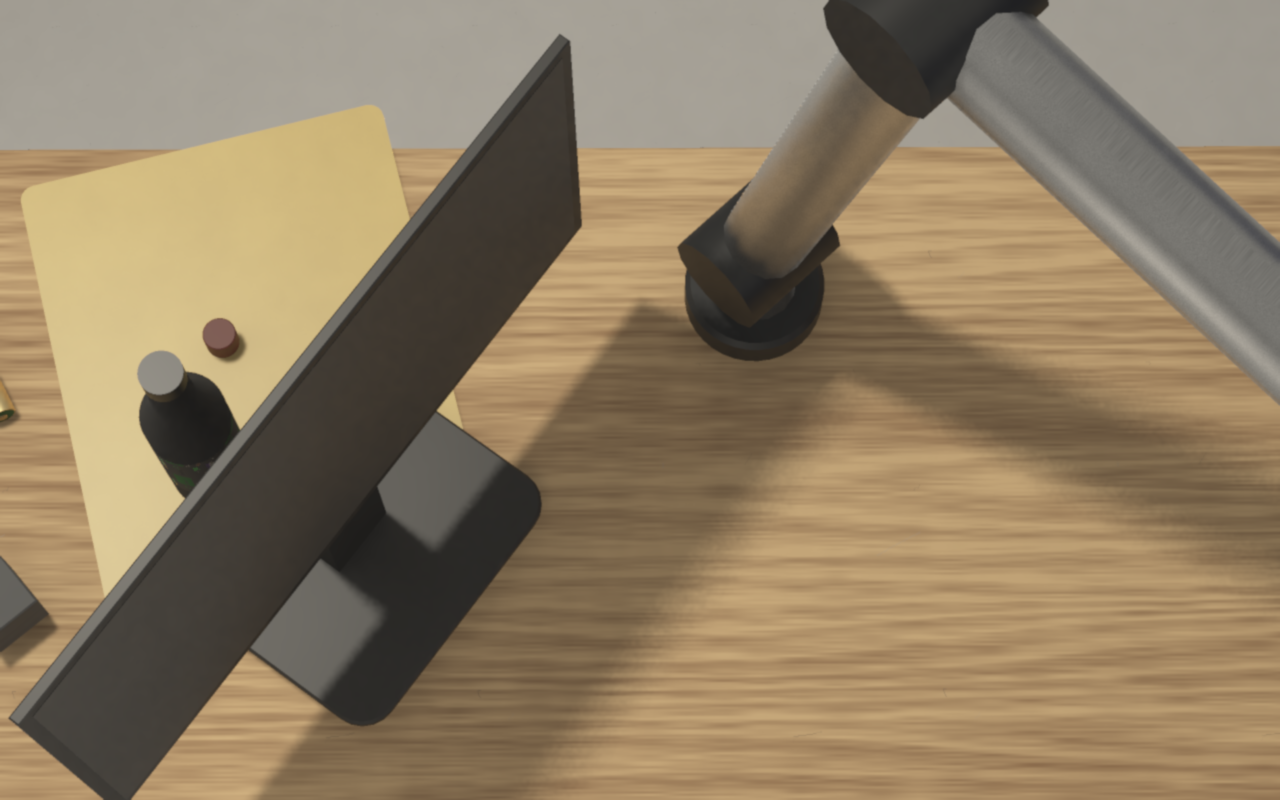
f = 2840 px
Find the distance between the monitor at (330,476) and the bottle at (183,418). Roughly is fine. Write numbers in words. Fourteen centimetres
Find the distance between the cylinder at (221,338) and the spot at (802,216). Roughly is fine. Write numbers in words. Fifty centimetres
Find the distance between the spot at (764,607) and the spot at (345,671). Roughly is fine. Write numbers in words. Thirty centimetres
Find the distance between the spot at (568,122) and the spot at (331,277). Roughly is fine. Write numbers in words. Thirty-seven centimetres
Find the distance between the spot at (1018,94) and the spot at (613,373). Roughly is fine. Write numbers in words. Seventy-one centimetres
